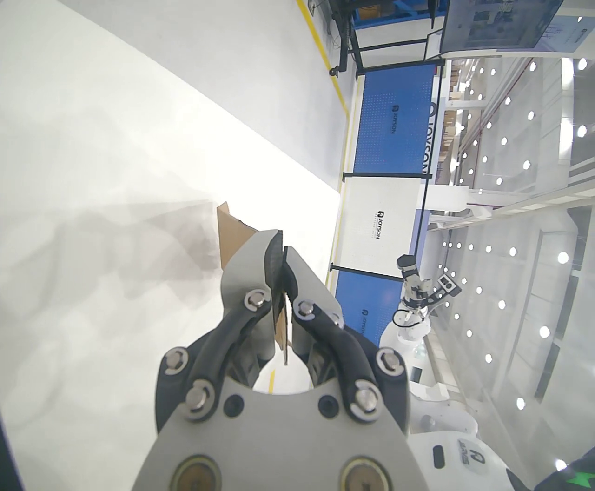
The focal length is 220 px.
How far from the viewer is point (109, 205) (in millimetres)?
198

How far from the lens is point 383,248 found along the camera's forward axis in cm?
316.6

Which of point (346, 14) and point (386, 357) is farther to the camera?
point (346, 14)

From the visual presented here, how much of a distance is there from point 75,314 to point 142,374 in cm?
12.0

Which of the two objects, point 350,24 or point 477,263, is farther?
point 477,263

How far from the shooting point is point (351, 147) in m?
3.372

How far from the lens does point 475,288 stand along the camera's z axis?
213.12 inches

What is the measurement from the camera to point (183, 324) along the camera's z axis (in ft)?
1.005

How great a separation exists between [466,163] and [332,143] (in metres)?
4.746

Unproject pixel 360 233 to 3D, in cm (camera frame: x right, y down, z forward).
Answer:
(113.6, -23.6, 333.1)

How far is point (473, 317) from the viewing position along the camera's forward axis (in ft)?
17.556

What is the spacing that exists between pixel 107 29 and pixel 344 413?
106.9 cm

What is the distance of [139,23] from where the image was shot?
68.1 centimetres

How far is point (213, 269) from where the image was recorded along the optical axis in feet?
1.121

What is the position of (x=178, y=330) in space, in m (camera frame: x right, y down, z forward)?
(-0.144, 0.110, 0.299)

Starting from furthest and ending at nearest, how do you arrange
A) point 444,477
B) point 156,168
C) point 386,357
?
point 444,477 > point 156,168 > point 386,357

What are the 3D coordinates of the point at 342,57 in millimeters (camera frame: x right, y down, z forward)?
(585, -1927, 2142)

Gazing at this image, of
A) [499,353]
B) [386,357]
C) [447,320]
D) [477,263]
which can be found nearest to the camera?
[386,357]

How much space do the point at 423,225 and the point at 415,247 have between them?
49.8cm

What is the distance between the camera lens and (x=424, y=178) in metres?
2.892

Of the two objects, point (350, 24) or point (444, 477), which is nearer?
point (444, 477)

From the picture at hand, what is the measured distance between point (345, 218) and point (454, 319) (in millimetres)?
5016

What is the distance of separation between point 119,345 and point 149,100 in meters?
0.254
